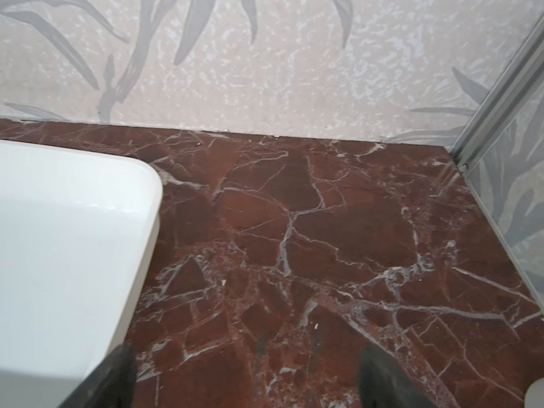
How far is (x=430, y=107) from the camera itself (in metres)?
0.487

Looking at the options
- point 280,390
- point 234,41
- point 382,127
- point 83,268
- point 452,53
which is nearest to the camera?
point 280,390

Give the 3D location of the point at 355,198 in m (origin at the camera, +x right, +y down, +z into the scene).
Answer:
(0.112, -0.008, 0.420)

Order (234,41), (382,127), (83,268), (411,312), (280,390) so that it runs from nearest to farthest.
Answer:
(280,390)
(83,268)
(411,312)
(234,41)
(382,127)

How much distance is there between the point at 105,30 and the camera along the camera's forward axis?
14.86 inches

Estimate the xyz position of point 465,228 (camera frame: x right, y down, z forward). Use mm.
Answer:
(246, 28, 410)

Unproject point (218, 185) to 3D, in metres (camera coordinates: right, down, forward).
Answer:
(-0.076, -0.024, 0.402)

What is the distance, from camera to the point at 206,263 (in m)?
0.331

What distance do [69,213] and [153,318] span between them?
16.8 centimetres

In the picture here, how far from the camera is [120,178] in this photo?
0.324 m

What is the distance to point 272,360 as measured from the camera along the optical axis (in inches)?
11.19

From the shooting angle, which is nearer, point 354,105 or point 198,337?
point 198,337

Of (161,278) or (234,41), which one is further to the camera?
(234,41)

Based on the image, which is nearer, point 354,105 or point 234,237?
point 234,237

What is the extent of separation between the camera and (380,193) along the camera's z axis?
430 millimetres

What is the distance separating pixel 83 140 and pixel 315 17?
1.220ft

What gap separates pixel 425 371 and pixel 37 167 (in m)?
0.456

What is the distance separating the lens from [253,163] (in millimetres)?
436

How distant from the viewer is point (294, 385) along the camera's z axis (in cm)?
27.6

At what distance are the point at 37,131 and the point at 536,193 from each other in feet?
2.359

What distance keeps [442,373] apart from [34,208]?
471 millimetres

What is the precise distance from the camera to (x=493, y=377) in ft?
1.005

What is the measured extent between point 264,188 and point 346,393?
0.763 feet
